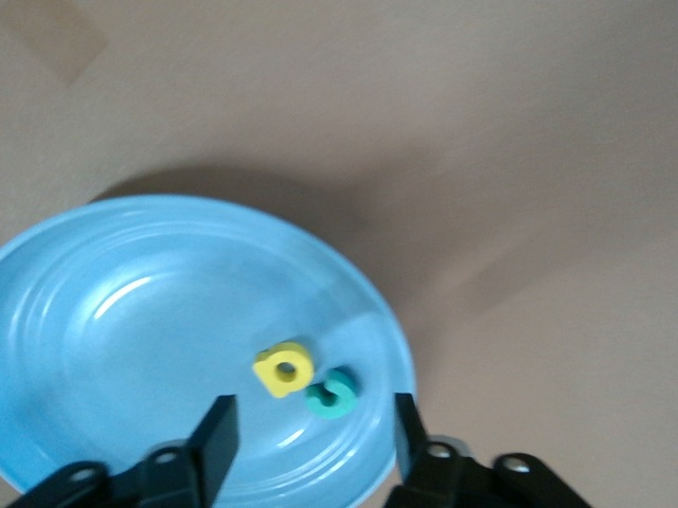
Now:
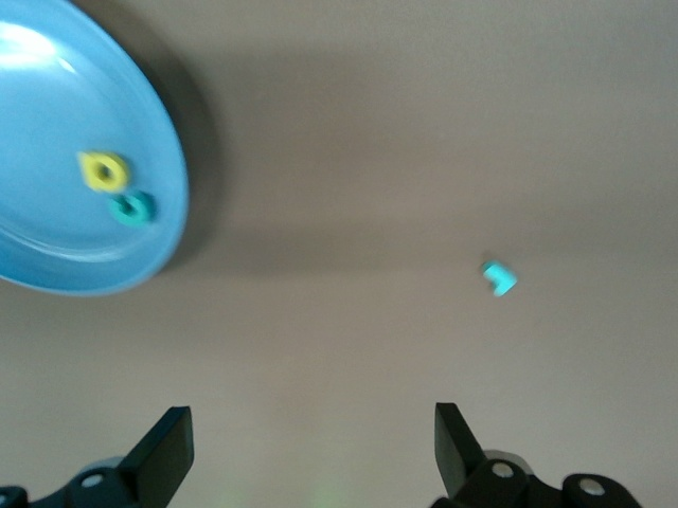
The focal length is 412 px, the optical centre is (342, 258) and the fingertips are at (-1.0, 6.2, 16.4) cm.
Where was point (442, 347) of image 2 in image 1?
out of view
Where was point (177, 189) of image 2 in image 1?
[372, 342]
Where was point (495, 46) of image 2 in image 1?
out of view
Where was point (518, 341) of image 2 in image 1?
out of view
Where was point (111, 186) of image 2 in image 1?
[300, 382]
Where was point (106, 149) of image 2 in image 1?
[275, 343]
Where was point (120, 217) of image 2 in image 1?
[325, 413]
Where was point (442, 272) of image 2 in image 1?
out of view
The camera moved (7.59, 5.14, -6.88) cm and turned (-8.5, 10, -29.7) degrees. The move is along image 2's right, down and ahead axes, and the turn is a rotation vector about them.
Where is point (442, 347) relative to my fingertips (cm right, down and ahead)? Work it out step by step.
Same point in image 1: out of view, so can't triangulate
Depth ~ 33.5 cm
Right of the camera = (x - centre x) * depth / focal length = (442 - 342) * 33.5 / 412 = 8.1 cm
Down from the camera = (y - centre y) * depth / focal length = (347 - 258) * 33.5 / 412 = 7.2 cm
From the fingertips = (right, down, depth) - fingertips = (8.1, 7.2, 33.5) - (-1.0, 6.2, 16.4) = (9.1, 1.0, 17.1) cm
Would closing now pinch that exact spot? no
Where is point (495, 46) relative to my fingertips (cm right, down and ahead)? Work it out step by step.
Same point in image 1: out of view, so can't triangulate
Depth ~ 22.0 cm
Right of the camera ~ 8.3 cm
Down from the camera ~ -11.5 cm
From the fingertips = (right, down, depth) - fingertips = (8.3, -11.5, 22.0) - (-1.0, 6.2, 16.4) = (9.3, -17.7, 5.6) cm
Would closing now pinch that exact spot? no
